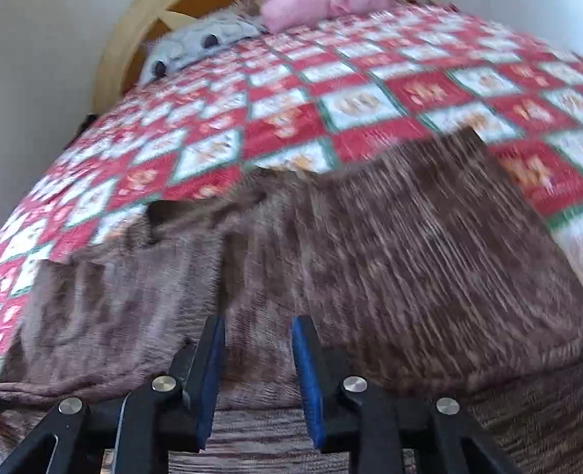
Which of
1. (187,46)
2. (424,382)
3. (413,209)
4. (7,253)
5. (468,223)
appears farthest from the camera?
(187,46)

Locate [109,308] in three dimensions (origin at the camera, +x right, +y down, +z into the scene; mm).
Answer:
(-137, 55, 203)

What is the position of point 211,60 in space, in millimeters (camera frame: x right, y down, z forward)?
(-276, -647, 988)

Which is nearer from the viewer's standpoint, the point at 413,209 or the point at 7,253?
the point at 413,209

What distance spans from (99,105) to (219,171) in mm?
1736

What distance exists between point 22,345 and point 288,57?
2.307 ft

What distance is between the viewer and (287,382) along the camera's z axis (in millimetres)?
128

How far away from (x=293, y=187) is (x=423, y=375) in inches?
6.04

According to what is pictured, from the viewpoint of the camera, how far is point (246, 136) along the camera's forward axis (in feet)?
1.170

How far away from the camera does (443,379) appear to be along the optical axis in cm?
10.2

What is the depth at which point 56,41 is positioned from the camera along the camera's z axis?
3.890 ft

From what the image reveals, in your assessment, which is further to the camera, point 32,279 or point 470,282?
point 32,279

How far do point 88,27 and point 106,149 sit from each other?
1331 mm

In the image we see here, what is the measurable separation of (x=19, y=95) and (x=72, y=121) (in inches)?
19.00

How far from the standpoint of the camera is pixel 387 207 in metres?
0.177

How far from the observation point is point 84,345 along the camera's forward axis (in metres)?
0.184

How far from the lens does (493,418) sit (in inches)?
3.33

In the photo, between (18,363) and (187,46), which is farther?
(187,46)

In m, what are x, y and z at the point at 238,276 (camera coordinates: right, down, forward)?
(-0.031, 0.023, 0.183)

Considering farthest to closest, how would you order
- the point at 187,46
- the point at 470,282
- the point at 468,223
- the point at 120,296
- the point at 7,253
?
the point at 187,46, the point at 7,253, the point at 120,296, the point at 468,223, the point at 470,282

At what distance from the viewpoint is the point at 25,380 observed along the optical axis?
163 millimetres

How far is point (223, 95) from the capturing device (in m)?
0.545

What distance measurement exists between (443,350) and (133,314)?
18.9cm
